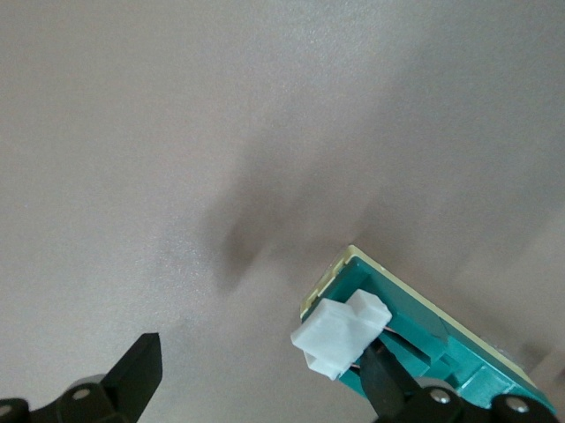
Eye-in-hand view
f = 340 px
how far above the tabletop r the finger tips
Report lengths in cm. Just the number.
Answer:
2.7
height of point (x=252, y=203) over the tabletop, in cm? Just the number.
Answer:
0.0
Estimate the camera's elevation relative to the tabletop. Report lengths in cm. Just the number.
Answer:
17.2
